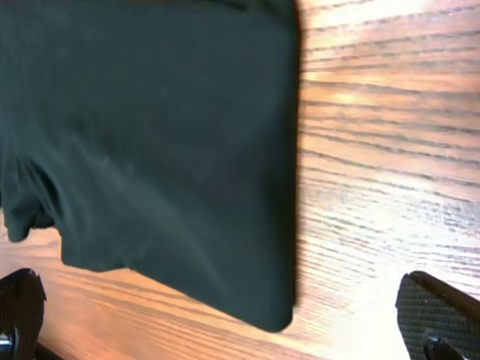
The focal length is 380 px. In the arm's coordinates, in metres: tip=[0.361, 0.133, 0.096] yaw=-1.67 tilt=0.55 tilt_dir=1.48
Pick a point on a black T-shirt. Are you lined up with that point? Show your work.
Black T-shirt: at (110, 98)
Where the gripper would land: (339, 144)
Offset right in the picture ≈ -0.142 m
Offset up in the picture ≈ 0.002 m
Picture right, in the arm's axes = (cos(yaw), sin(yaw)) = (cos(-1.67), sin(-1.67)) = (-0.099, -0.995)
Picture up, in the arm's axes = (-sin(yaw), cos(yaw)) = (0.995, -0.099)
Move = offset right * picture right + offset up * picture up = -0.142 * (-0.099, -0.995) + 0.002 * (0.995, -0.099) = (0.016, 0.141) m
Target = tip + move = (0.361, 0.133) + (0.016, 0.141) = (0.377, 0.274) m
Distance to move = sqrt(0.016^2 + 0.141^2) = 0.142 m
Lined up (within 0.02 m)? 0.142 >= 0.02, so no
